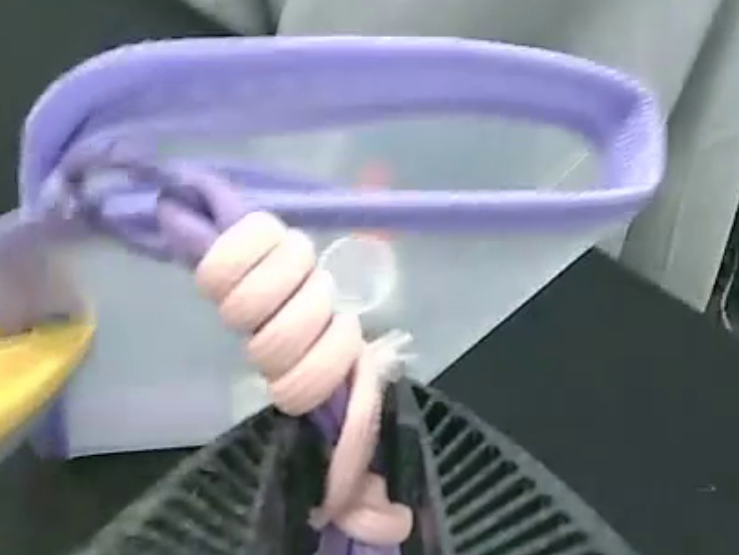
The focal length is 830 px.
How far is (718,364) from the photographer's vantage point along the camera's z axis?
1.380 feet

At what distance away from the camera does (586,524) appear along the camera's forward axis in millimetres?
98

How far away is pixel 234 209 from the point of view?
12.3cm

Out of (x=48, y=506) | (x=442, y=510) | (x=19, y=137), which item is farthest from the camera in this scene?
(x=19, y=137)

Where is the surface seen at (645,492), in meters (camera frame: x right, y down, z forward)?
(0.118, 0.092, 0.353)

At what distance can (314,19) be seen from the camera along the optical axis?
560 millimetres

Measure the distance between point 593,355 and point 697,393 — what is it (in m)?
0.05

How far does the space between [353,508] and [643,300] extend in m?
0.36

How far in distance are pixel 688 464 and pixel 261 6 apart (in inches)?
15.85

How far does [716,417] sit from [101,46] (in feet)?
1.29

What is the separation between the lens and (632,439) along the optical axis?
1.221 ft

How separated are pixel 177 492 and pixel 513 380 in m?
0.29

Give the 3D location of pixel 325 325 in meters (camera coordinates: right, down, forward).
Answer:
(-0.007, 0.007, 0.124)

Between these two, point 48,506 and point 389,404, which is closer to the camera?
point 389,404

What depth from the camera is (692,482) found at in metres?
0.36

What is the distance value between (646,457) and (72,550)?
0.779 ft

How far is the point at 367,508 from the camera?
0.391ft

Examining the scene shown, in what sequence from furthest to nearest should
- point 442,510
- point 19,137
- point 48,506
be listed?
point 19,137
point 48,506
point 442,510

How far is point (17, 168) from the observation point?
41.2cm

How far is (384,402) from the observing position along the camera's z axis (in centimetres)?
12.7

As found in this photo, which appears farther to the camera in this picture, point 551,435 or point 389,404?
point 551,435

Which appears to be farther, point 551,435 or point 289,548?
point 551,435

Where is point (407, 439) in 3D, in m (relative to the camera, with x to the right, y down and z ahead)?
(0.006, 0.023, 0.119)
